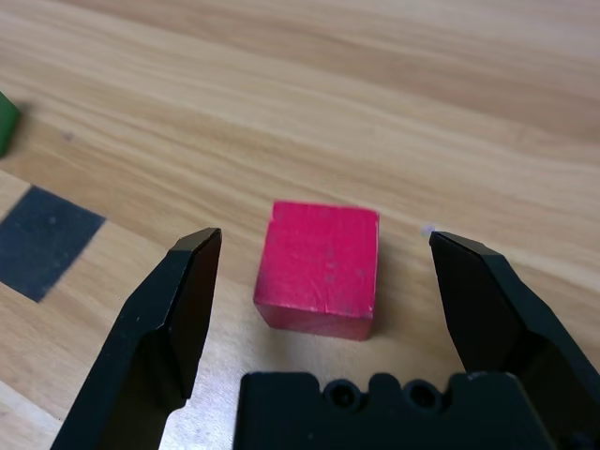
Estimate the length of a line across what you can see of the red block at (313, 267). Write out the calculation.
Real size ≈ 4.2 cm
Edge pixels: (261, 261), (376, 276)
Apparent size = √((376 - 261)² + (276 - 261)²) = 116 px
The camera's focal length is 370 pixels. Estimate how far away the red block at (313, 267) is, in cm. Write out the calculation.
Distance from the camera = focal length × real size / apparent size = 370 × 4.2 / 116 = 13.4 cm
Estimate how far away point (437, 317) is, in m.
0.154
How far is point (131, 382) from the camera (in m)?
0.070
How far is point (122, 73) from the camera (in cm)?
26.4
